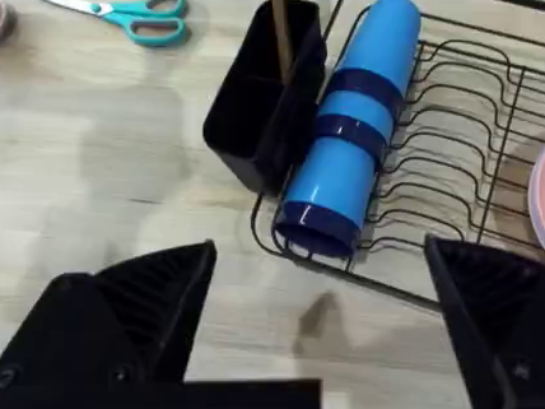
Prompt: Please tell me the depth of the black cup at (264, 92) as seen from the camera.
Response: It's 16.4 in away.

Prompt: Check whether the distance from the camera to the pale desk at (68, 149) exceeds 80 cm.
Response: no

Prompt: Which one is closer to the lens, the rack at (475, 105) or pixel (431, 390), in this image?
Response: Looks like pixel (431, 390).

